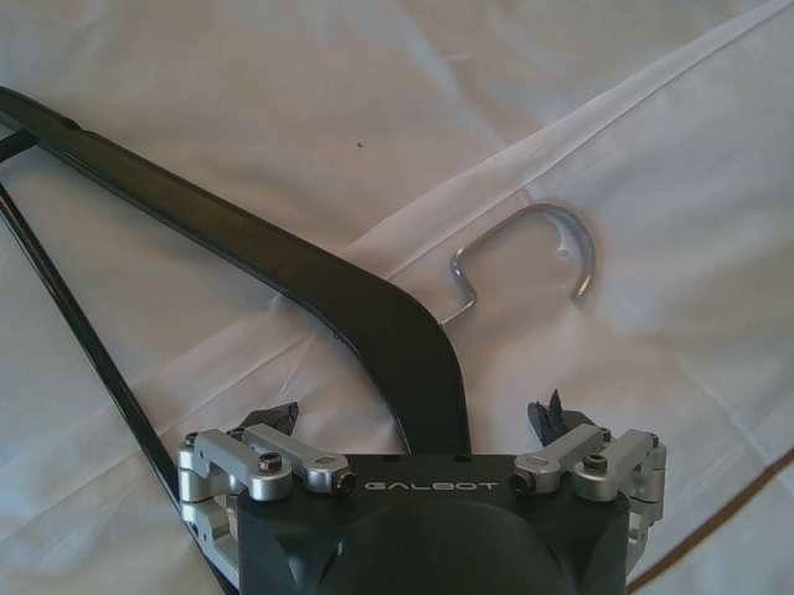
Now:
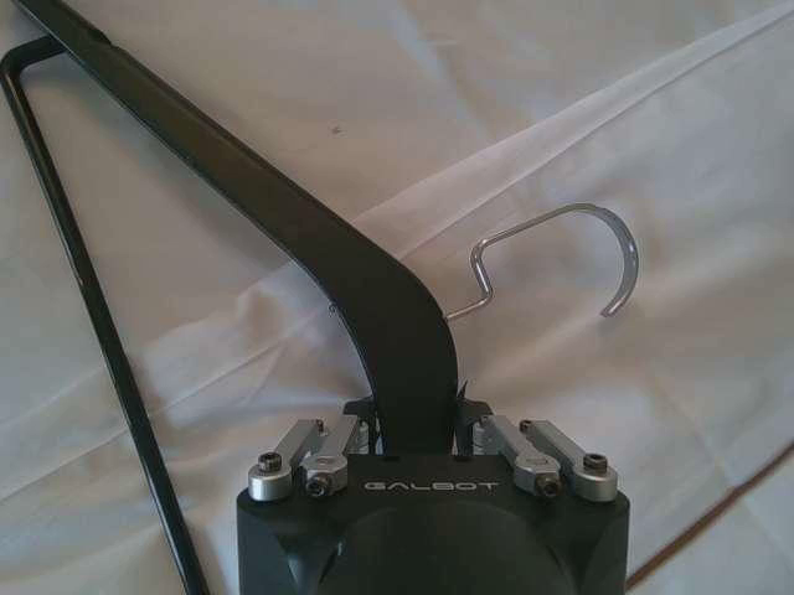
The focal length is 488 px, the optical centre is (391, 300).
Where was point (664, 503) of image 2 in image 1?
[696, 483]
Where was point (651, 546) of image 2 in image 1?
[686, 525]
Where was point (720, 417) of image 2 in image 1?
[747, 396]
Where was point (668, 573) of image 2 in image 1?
[704, 552]
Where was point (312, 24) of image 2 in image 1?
[332, 50]
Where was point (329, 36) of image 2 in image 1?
[348, 60]
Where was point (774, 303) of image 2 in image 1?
out of view
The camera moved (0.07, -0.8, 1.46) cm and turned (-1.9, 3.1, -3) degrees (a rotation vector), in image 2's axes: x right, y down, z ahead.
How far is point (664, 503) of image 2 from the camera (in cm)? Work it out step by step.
In image 1: (696, 483)
Lens distortion: small
Corrected for the turn = (696, 483) rotated by (1.9, -3.1, 3) degrees = (648, 474)
Parallax in y = 474 - 503 = -29 px
Pixels from centre = 474 - 300 = 174 px
Depth = (focal length * move down - pixels from centre * move ahead) / parallax = (488 * (-0.8) - 174 * 1.46) / (-29) = (-390.4 - 254.04) / (-29) = -644.44 / (-29) = 22.2 cm
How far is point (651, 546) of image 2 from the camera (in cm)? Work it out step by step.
In image 1: (686, 525)
Lens distortion: small
Corrected for the turn = (686, 525) rotated by (1.9, -3.1, 3) degrees = (636, 513)
Parallax in y = 513 - 546 = -33 px
Pixels from centre = 513 - 300 = 213 px
Depth = (focal length * move down - pixels from centre * move ahead) / parallax = (488 * (-0.8) - 213 * 1.46) / (-33) = (-390.4 - 310.98) / (-33) = -701.38 / (-33) = 21.3 cm
